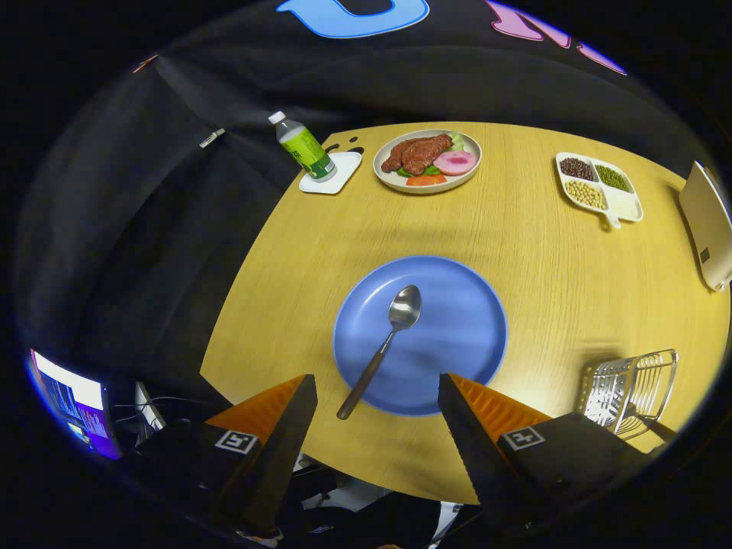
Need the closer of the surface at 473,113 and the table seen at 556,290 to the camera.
the table seen at 556,290
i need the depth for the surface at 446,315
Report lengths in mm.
269 millimeters
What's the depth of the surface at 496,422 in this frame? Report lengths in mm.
76 millimeters
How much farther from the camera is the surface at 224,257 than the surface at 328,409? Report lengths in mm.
536 millimeters
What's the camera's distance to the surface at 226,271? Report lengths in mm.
829 millimeters
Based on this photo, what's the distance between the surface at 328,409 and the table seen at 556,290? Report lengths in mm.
328 millimeters
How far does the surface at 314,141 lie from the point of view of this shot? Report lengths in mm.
429 millimeters
